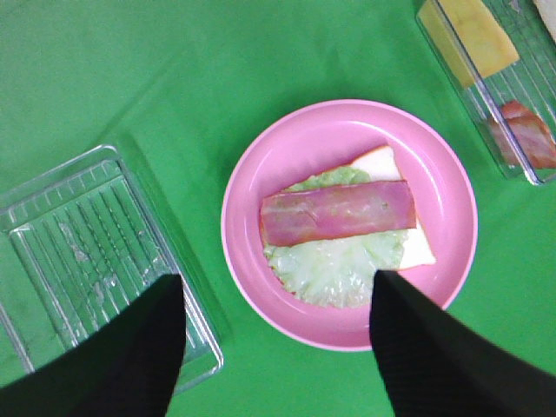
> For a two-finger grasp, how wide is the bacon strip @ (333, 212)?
Approx. 43 millimetres.
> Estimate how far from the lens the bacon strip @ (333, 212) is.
Approx. 349 millimetres.
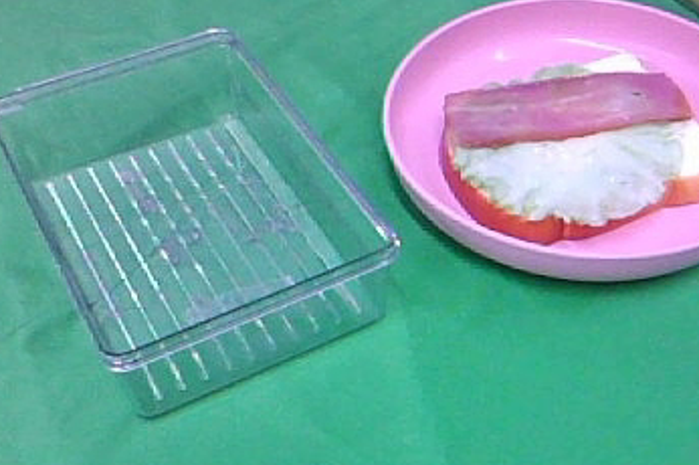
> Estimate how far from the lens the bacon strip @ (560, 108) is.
Approx. 517 millimetres.
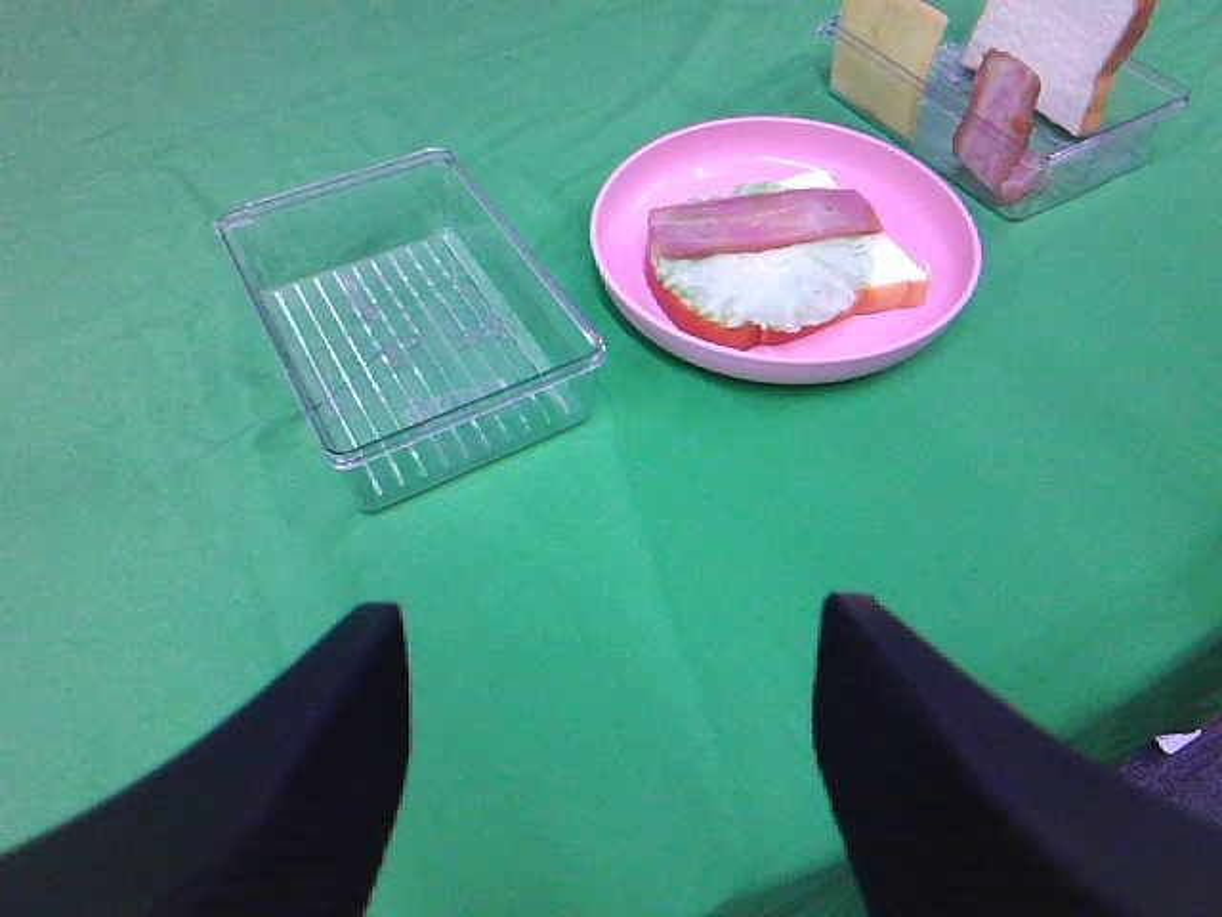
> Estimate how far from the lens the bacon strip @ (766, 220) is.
Approx. 520 millimetres.
